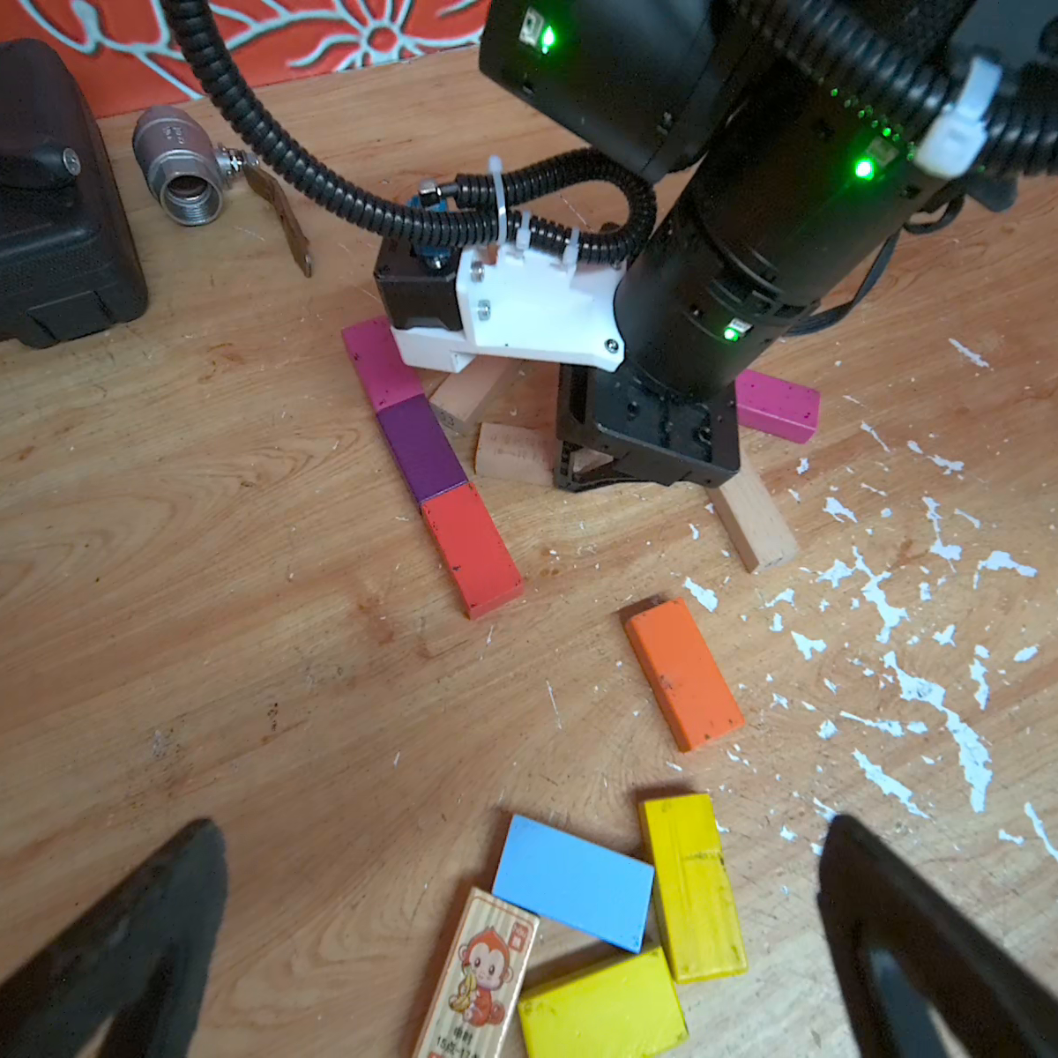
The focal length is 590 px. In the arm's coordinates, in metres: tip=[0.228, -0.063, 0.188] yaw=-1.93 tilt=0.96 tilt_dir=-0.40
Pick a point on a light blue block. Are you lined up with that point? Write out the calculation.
Light blue block: at (568, 879)
Spot straight below the gripper: (504, 850)
Offset right in the image ≈ 0.025 m
Offset up in the image ≈ -0.010 m
Image right, in the arm's axes = (cos(yaw), sin(yaw)) = (cos(-1.93), sin(-1.93)) = (-0.352, -0.936)
Image up, in the arm's axes = (-sin(yaw), cos(yaw)) = (0.936, -0.352)
Move = offset right × image right + offset up × image up = 0.025 × (-0.352, -0.936) + (-0.010) × (0.936, -0.352) = (-0.018, -0.020) m
Goal = tip + move = (0.228, -0.063) + (-0.018, -0.020) = (0.210, -0.083) m
Distance to move = √((-0.018)² + (-0.020)²) = 0.027 m
Lined up (within 0.02 m)? 0.027 ≥ 0.02, so no
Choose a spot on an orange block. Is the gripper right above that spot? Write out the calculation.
Orange block: at (697, 703)
Spot straight below the gripper: (504, 850)
Offset right in the image ≈ 0.087 m
Offset up in the image ≈ 0.054 m
Image right, in the arm's axes = (cos(yaw), sin(yaw)) = (cos(-1.93), sin(-1.93)) = (-0.352, -0.936)
Image up, in the arm's axes = (-sin(yaw), cos(yaw)) = (0.936, -0.352)
Move = offset right × image right + offset up × image up = 0.087 × (-0.352, -0.936) + 0.054 × (0.936, -0.352) = (0.020, -0.100) m
Goal = tip + move = (0.228, -0.063) + (0.020, -0.100) = (0.248, -0.163) m
Distance to move = √(0.020² + (-0.100)²) = 0.102 m
Lined up (within 0.02 m)? 0.102 ≥ 0.02, so no
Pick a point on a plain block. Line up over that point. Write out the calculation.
Plain block: at (433, 472)
Spot straight below the gripper: (504, 850)
Offset right in the image ≈ -0.038 m
Offset up in the image ≈ 0.162 m
Image right, in the arm's axes = (cos(yaw), sin(yaw)) = (cos(-1.93), sin(-1.93)) = (-0.352, -0.936)
Image up, in the arm's axes = (-sin(yaw), cos(yaw)) = (0.936, -0.352)
Move = offset right × image right + offset up × image up = -0.038 × (-0.352, -0.936) + 0.162 × (0.936, -0.352) = (0.165, -0.021) m
Goal = tip + move = (0.228, -0.063) + (0.165, -0.021) = (0.393, -0.084) m
Distance to move = √(0.165² + (-0.021)²) = 0.166 m
Lined up to begin with (within 0.02 m)? 0.166 ≥ 0.02, so no
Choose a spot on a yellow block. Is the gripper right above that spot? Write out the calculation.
Yellow block: at (680, 824)
Spot straight below the gripper: (504, 850)
Offset right in the image ≈ 0.073 m
Offset up in the image ≈ 0.008 m
Image right, in the arm's axes = (cos(yaw), sin(yaw)) = (cos(-1.93), sin(-1.93)) = (-0.352, -0.936)
Image up, in the arm's axes = (-sin(yaw), cos(yaw)) = (0.936, -0.352)
Move = offset right × image right + offset up × image up = 0.073 × (-0.352, -0.936) + 0.008 × (0.936, -0.352) = (-0.018, -0.071) m
Goal = tip + move = (0.228, -0.063) + (-0.018, -0.071) = (0.210, -0.134) m
Distance to move = √((-0.018)² + (-0.071)²) = 0.073 m
Lined up (within 0.02 m)? 0.073 ≥ 0.02, so no
